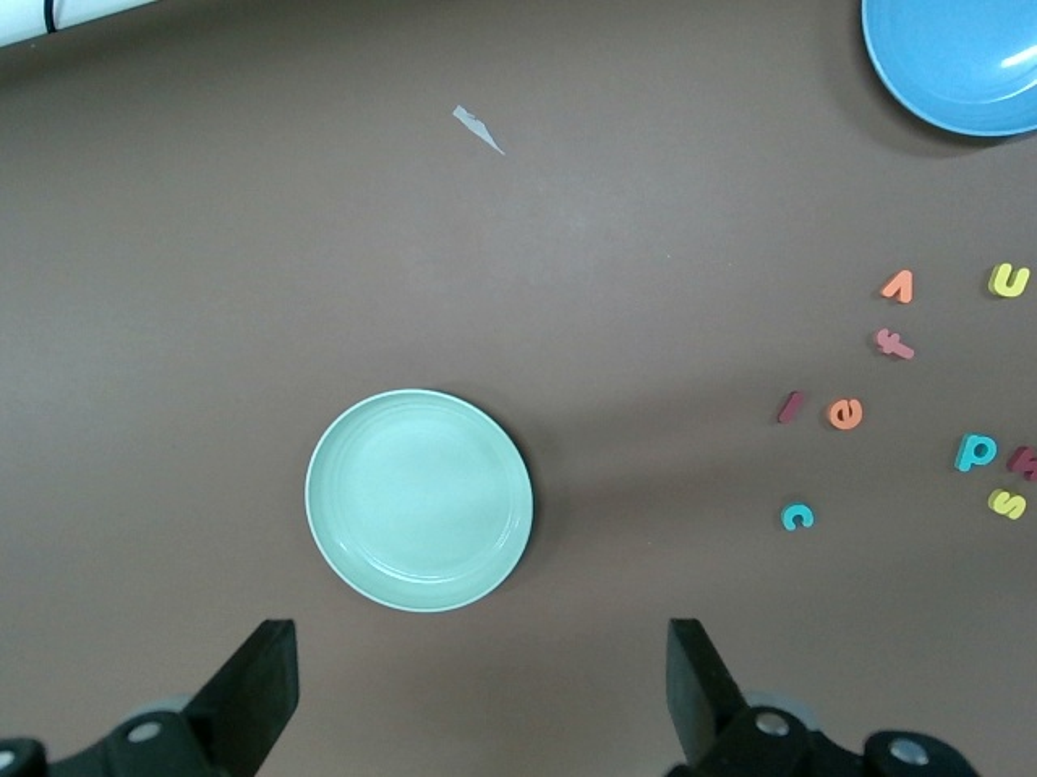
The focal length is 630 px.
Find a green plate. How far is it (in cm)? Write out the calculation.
Pixel: (418, 499)
Opposite edges: (337, 418), (501, 582)
Size in the image = √((501 − 337)² + (582 − 418)²) = 232 px
True size ≈ 19.9 cm
Depth = focal length × true size / size in the image = 630 × 19.9 / 232 = 54.0 cm
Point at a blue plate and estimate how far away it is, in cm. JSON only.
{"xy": [958, 62], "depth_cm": 46.7}
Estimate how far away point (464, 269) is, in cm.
52.8
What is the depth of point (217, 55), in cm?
52.0
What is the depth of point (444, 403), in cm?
53.0
